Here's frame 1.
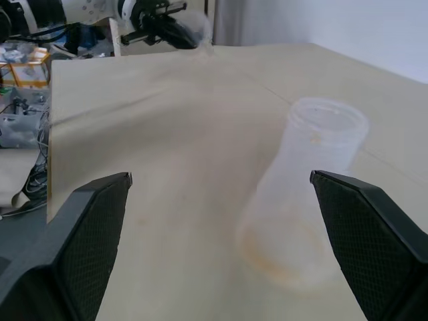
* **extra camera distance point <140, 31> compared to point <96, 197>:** 31.3 centimetres
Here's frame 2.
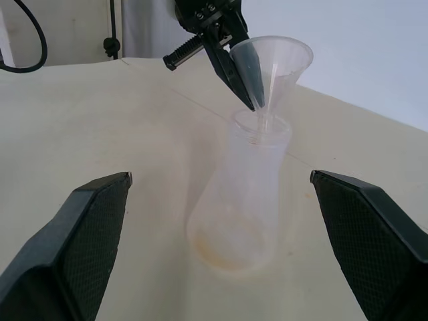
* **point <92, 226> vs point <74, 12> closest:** Point <92, 226>
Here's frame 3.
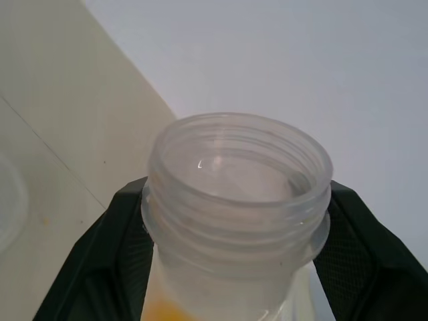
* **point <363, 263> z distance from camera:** 6.1 centimetres
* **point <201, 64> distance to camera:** 45.6 centimetres
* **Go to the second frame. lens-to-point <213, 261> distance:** 24.1 centimetres
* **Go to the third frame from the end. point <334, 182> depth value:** 8.8 centimetres
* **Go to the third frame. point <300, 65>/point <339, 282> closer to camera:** Point <339, 282>
